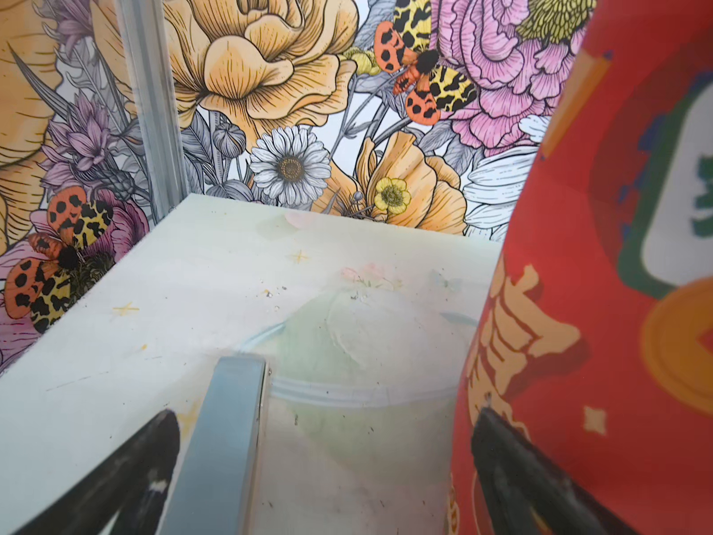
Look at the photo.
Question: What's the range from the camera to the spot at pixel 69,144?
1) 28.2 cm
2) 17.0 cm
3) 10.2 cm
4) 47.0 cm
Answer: 1

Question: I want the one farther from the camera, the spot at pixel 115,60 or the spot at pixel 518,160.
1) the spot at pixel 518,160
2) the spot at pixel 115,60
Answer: 1

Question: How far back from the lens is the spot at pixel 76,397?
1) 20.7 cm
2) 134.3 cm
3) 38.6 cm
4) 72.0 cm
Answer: 1

